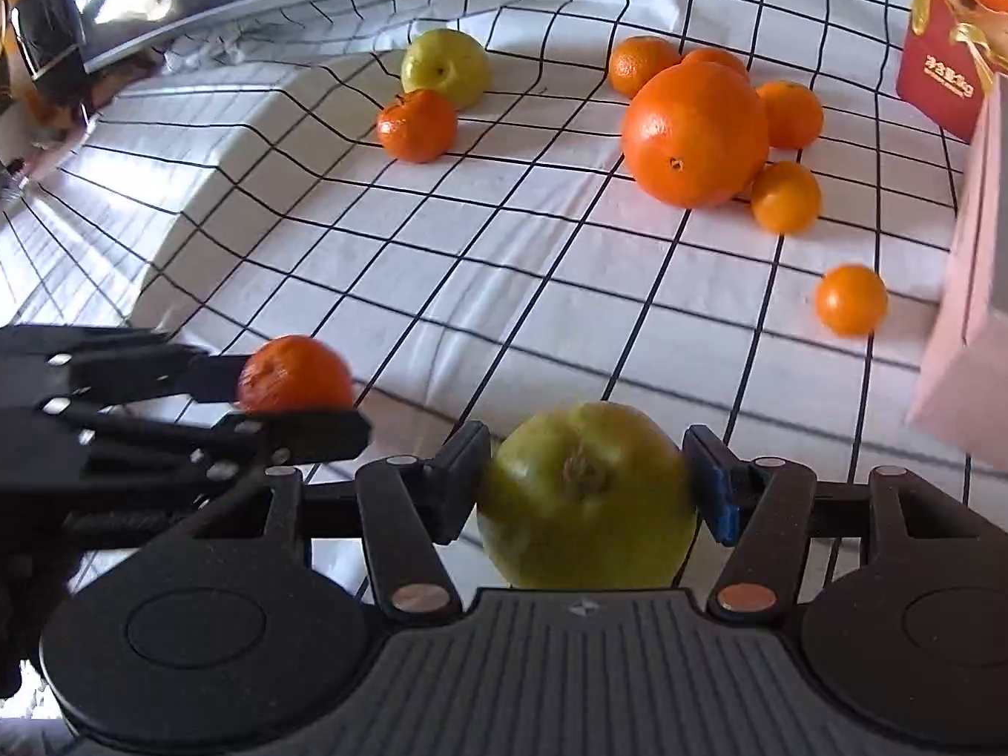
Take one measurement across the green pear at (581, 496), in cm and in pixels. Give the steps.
True size ≈ 4.4 cm
Endpoints: (478, 498), (689, 494)
Size in the image = √((689 − 478)² + (498 − 494)²) = 211 px
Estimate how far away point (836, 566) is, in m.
0.149
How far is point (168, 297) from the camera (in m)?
0.262
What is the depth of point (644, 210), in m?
0.268
